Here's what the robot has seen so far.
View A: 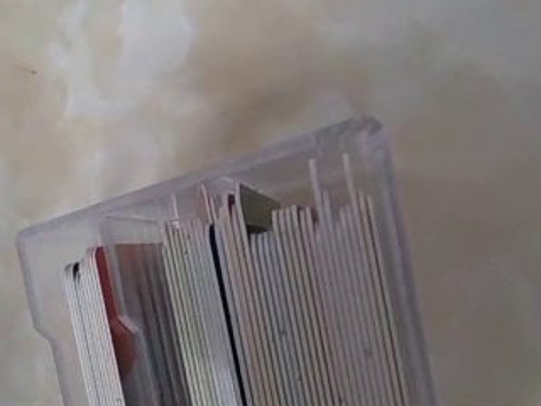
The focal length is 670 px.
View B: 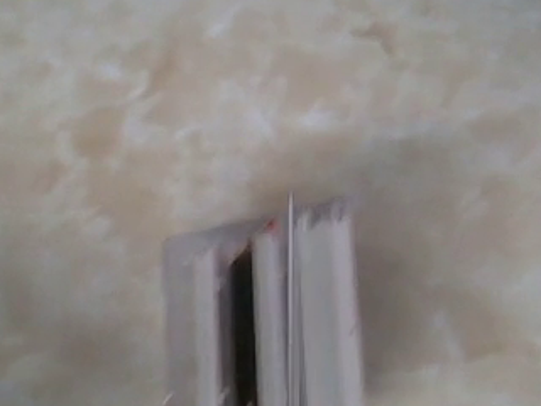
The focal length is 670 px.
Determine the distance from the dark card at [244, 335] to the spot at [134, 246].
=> About 12.3 centimeters.
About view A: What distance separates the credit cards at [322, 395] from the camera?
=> 9.9 centimeters from the camera.
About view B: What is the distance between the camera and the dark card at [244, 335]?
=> 29.0 centimeters or so.
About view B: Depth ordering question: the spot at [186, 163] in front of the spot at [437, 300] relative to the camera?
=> No.
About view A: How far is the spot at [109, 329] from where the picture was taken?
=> Around 11.9 centimeters.
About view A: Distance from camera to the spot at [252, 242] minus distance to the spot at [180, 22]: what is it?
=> Just about -8.5 centimeters.
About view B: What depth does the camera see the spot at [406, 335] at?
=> 31.4 centimeters.
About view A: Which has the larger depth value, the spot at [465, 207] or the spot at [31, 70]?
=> Farther: the spot at [31, 70]
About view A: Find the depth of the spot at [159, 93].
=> It's about 19.4 centimeters away.
